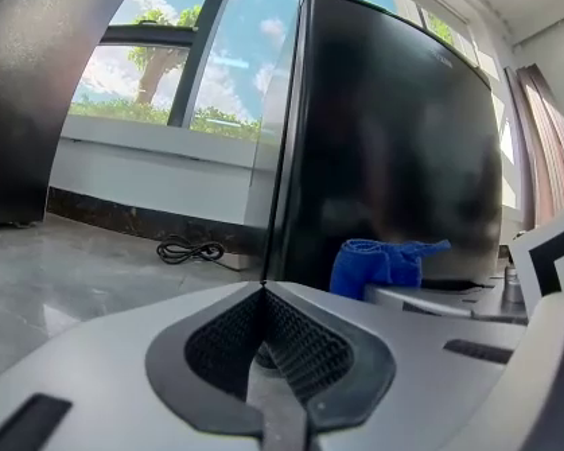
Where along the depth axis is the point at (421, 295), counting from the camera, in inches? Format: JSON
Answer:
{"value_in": 4.8}
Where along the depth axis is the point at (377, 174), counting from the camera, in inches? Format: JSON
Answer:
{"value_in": 7.8}
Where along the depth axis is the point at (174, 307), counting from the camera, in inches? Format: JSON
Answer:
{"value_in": 3.2}
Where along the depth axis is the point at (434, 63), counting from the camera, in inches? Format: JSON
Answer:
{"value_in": 7.8}
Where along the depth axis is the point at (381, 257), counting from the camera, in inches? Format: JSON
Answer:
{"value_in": 6.2}
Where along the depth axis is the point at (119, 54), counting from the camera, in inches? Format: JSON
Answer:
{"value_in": 28.0}
